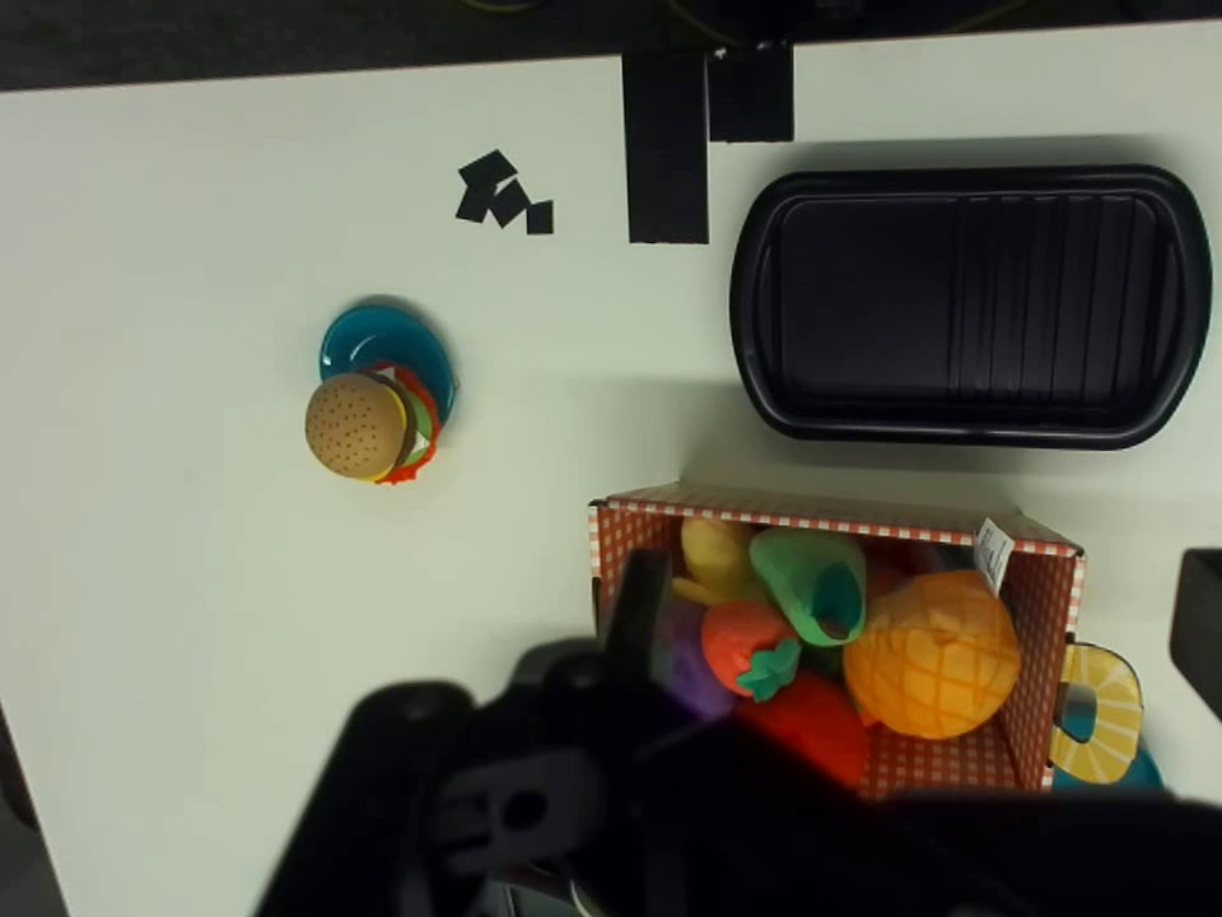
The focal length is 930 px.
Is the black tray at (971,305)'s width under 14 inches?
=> Yes.
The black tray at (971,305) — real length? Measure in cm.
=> 26.3 centimeters.
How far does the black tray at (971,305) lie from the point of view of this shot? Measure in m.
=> 0.535 meters.
